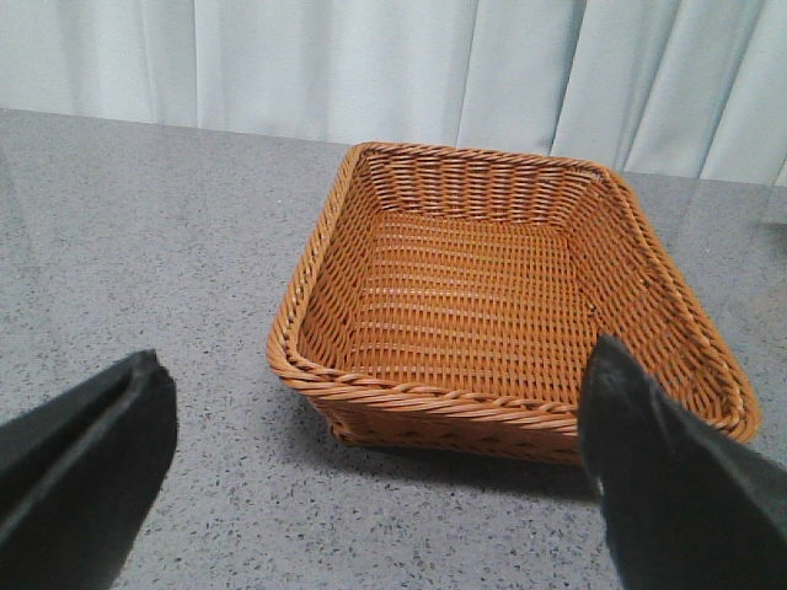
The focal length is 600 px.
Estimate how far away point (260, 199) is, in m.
0.588
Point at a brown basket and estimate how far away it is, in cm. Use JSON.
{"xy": [462, 275], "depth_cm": 47.6}
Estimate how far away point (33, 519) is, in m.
0.067
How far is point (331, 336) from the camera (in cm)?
36.9
